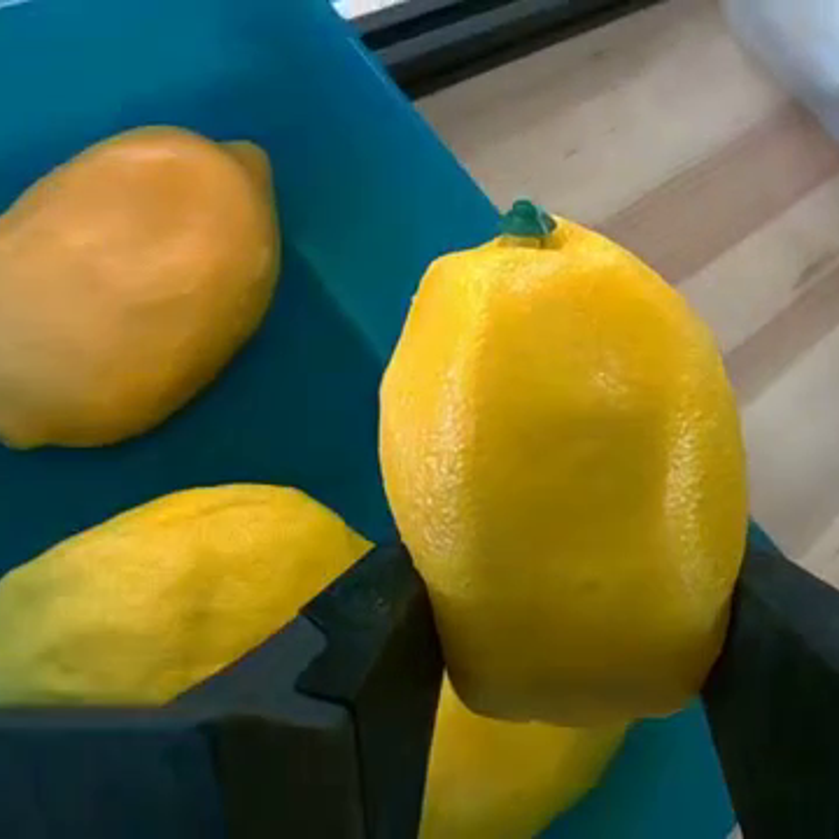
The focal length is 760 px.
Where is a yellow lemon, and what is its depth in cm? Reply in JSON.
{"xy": [565, 469], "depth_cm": 7.7}
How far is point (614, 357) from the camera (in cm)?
7.7
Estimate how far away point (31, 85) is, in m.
0.140
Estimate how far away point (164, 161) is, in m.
0.146
